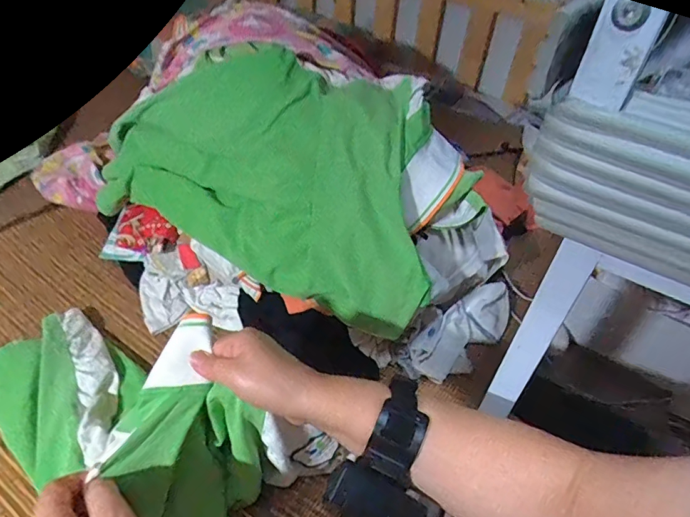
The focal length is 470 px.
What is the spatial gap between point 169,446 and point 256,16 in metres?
0.54

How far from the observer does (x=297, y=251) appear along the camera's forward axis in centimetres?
54.7

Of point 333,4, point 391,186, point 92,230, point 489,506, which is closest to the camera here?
point 489,506

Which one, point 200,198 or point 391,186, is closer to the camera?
point 391,186

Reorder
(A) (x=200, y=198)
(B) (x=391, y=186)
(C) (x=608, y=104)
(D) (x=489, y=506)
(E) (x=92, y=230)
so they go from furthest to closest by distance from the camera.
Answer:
(E) (x=92, y=230)
(A) (x=200, y=198)
(B) (x=391, y=186)
(D) (x=489, y=506)
(C) (x=608, y=104)

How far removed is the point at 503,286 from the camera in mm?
641

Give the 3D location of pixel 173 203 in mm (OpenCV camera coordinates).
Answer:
(-230, -74, 623)

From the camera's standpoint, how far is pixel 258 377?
0.35 metres

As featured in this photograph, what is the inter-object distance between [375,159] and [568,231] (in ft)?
0.90

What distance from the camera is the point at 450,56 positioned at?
1.03 meters

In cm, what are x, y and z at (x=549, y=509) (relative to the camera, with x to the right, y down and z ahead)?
(13.3, 16.4, 30.4)

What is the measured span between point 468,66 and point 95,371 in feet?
3.12

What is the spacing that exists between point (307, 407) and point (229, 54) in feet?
1.51

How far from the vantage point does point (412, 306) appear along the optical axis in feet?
1.71

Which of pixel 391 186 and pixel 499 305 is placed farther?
pixel 499 305

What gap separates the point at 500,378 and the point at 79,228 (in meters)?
0.68

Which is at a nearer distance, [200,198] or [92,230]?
[200,198]

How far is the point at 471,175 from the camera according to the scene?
1.697 feet

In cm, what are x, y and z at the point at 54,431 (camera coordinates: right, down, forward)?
(-32.2, 19.2, 51.7)

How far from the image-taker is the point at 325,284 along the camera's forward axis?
0.55 meters

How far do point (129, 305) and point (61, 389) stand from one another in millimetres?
159

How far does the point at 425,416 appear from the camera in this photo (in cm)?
34.6

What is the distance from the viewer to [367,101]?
52.4cm
